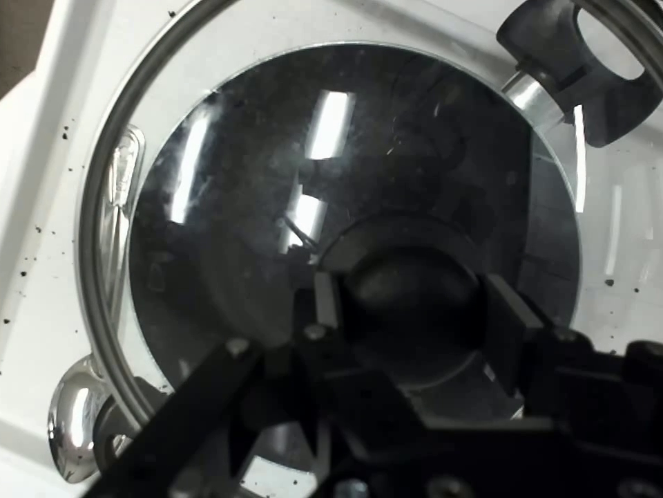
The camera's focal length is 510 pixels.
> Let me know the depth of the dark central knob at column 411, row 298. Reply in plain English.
The camera is separated from the dark central knob at column 411, row 298 by 152 millimeters.
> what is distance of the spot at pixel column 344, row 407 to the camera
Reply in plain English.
The estimated depth of the spot at pixel column 344, row 407 from the camera is 94 millimeters.
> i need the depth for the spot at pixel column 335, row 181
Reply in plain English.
Relative to the camera, the spot at pixel column 335, row 181 sits at a depth of 202 millimeters.
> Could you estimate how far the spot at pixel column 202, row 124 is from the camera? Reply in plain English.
Looking through the camera, the spot at pixel column 202, row 124 is about 201 millimeters away.
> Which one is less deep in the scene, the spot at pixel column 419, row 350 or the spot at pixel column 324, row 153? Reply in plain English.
Of the spot at pixel column 419, row 350 and the spot at pixel column 324, row 153, the one in front from the camera's view is the spot at pixel column 419, row 350.
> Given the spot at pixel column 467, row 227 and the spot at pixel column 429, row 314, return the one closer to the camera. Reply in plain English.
Of the spot at pixel column 467, row 227 and the spot at pixel column 429, row 314, the camera is closer to the spot at pixel column 429, row 314.
